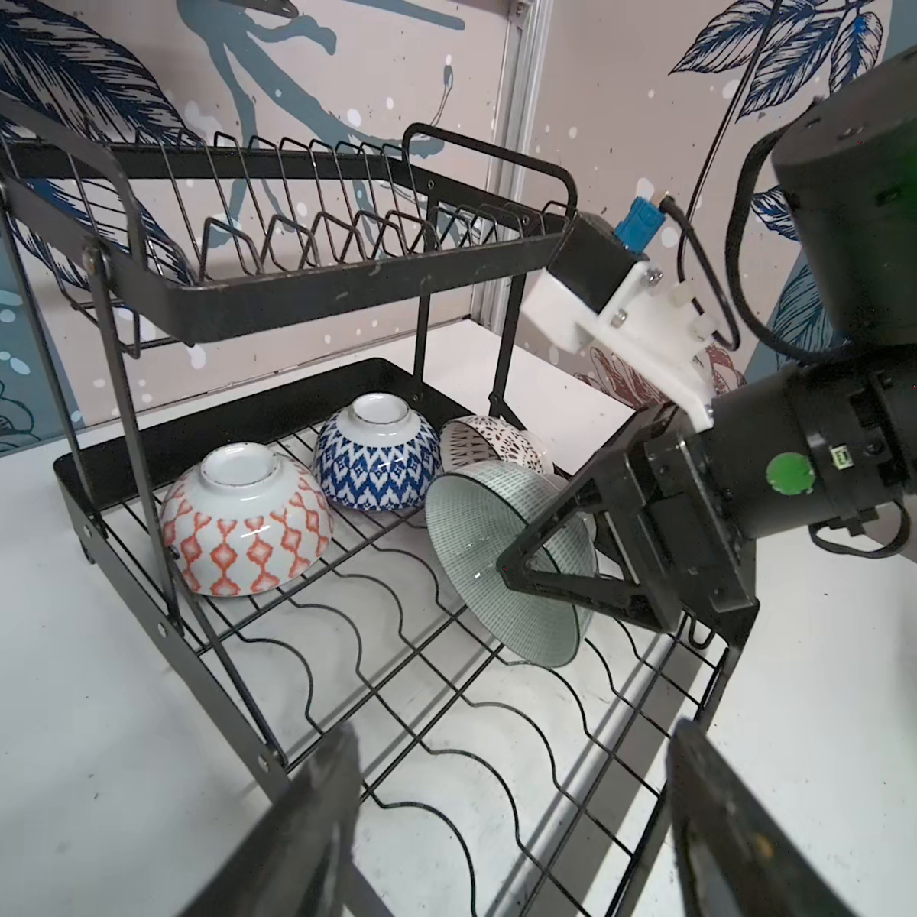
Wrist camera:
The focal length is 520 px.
The remaining forward travel before the fingers are even with the maroon bowl at [490, 440] is 10.5 in.
The remaining forward travel before the fingers are even with the teal bowl at [487, 532] is 7.3 in.
